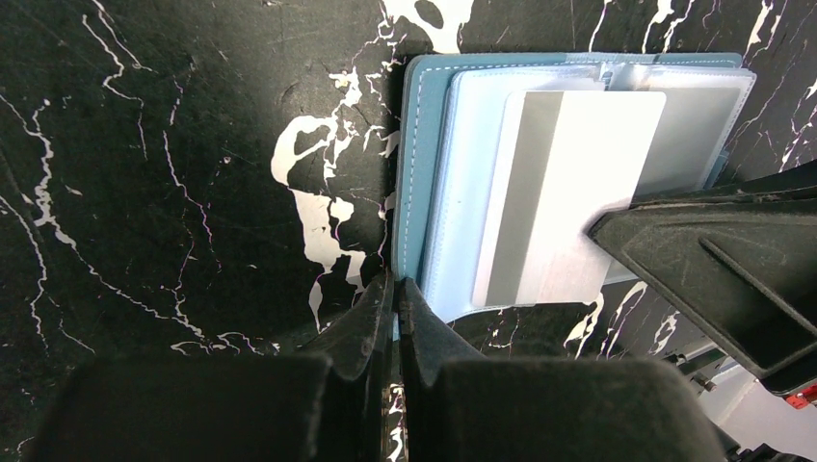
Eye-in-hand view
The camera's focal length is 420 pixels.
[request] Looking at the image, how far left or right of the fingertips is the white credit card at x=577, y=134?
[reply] Right: 5.9 cm
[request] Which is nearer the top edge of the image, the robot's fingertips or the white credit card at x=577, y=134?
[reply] The white credit card at x=577, y=134
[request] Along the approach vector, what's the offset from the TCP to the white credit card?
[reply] Approx. 2.8 cm
